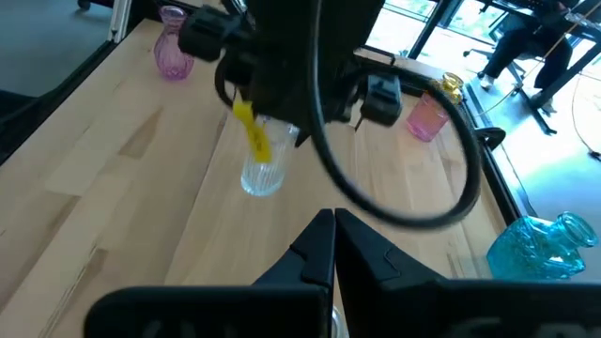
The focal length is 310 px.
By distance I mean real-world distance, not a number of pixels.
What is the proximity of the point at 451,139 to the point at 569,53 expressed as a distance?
305.2cm

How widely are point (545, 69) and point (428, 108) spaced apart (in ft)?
10.58

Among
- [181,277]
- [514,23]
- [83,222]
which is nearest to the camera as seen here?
[181,277]

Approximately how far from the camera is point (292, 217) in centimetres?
36.2

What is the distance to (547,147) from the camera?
2.59m

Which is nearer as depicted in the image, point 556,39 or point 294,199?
point 294,199

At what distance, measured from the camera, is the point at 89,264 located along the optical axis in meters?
0.31

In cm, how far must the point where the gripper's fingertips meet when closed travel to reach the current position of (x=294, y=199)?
27.1

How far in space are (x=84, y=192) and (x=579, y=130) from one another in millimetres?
3900

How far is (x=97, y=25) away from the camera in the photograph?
1951 millimetres

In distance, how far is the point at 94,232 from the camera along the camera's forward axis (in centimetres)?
33.0

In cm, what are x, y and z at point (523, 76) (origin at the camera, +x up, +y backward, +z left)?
(96.8, -315.5, -225.7)

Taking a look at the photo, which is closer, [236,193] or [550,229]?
[236,193]

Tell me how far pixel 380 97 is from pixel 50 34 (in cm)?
231.7

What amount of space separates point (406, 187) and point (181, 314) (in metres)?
0.51

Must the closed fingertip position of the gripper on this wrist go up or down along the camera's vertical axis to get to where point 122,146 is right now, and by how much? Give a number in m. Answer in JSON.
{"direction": "up", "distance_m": 0.049}

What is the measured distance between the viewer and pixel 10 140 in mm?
361

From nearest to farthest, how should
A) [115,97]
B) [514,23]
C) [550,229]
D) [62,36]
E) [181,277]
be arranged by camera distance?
1. [181,277]
2. [550,229]
3. [115,97]
4. [62,36]
5. [514,23]

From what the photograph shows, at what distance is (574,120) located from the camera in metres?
3.04

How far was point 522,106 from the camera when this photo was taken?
2980 millimetres

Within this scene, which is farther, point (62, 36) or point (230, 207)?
point (62, 36)

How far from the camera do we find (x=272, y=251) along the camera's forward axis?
1.074 feet

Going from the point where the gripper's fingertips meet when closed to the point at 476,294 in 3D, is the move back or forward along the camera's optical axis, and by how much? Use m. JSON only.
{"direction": "back", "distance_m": 0.074}

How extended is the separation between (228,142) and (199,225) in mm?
128

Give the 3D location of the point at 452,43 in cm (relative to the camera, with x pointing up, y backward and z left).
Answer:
(145.2, -350.8, -168.2)

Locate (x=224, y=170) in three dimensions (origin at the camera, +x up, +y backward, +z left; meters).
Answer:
(-0.001, -0.376, 0.099)

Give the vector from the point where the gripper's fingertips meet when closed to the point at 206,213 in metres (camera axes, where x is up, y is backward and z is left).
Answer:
(-0.029, -0.223, 0.119)
